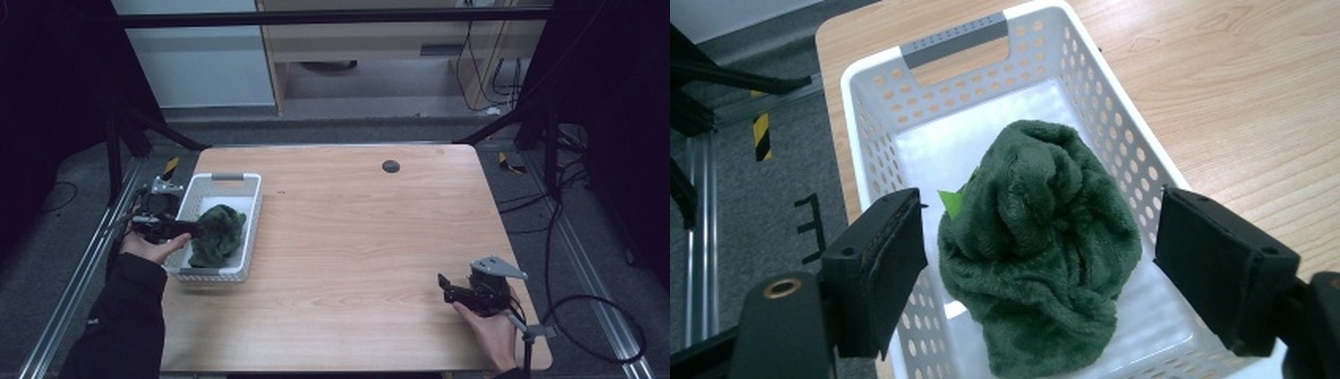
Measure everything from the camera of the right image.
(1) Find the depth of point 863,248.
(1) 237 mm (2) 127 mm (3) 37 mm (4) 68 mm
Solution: (4)
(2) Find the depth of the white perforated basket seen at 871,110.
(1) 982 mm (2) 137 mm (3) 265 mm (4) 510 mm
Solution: (3)
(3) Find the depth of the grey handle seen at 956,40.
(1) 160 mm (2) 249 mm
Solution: (2)
